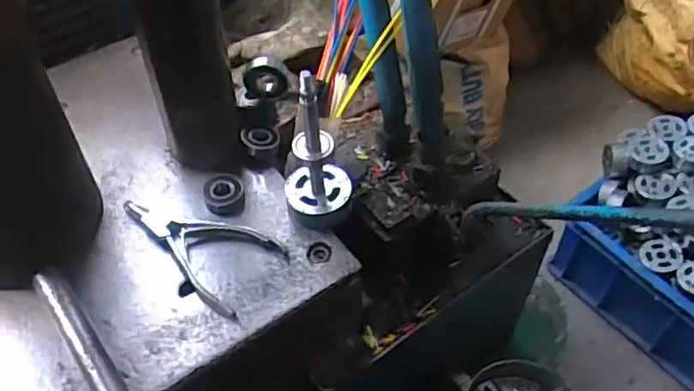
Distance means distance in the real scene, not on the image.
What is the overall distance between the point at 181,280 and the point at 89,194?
109mm

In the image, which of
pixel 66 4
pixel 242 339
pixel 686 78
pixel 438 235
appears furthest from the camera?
pixel 686 78

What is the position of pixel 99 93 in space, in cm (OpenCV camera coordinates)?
(-24.0, -9.9, 62.5)

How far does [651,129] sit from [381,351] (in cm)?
56.3

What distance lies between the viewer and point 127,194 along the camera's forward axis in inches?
21.36

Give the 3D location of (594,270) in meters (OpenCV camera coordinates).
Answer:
(0.368, 0.111, 0.959)

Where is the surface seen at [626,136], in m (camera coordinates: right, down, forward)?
(0.415, -0.087, 0.956)

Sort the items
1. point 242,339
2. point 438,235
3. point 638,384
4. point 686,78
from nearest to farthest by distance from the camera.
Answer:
1. point 242,339
2. point 438,235
3. point 638,384
4. point 686,78

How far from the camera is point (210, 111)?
53.9 cm

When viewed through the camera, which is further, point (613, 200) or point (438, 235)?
point (613, 200)

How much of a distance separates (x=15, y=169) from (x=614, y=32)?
3.941ft

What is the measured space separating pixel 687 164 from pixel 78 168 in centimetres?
78.4

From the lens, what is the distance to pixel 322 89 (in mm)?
617

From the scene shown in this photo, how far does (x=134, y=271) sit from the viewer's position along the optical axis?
0.496 metres

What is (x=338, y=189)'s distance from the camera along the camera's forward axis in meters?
0.517

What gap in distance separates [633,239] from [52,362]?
78.8 centimetres

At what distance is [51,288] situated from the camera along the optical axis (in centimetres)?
46.3

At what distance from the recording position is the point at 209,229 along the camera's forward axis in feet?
1.668

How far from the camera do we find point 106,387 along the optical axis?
41.6 centimetres

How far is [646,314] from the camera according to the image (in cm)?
90.4

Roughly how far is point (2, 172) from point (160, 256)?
0.422 ft

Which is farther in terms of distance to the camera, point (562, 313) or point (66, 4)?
point (562, 313)

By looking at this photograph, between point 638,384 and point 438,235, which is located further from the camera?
point 638,384
